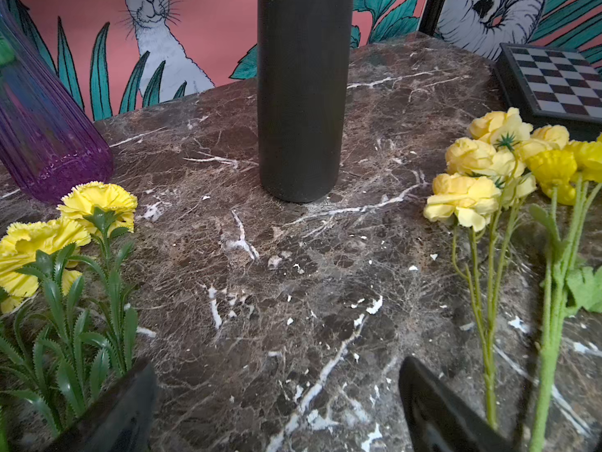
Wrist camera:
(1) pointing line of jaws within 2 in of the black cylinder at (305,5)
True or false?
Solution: false
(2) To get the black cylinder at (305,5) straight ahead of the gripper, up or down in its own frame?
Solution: up
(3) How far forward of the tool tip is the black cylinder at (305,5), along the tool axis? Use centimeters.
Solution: roughly 17.9 cm
